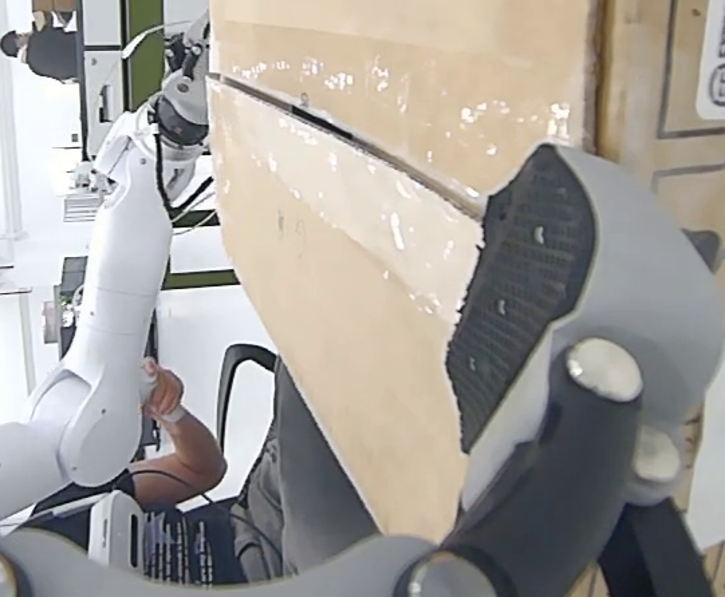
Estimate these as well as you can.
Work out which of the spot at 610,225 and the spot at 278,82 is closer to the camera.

The spot at 610,225, by the look of it.

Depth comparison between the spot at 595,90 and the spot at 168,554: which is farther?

The spot at 168,554 is the farther one.

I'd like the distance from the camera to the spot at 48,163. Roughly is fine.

Around 5930 mm.

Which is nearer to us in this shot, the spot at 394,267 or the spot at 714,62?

That's the spot at 714,62.

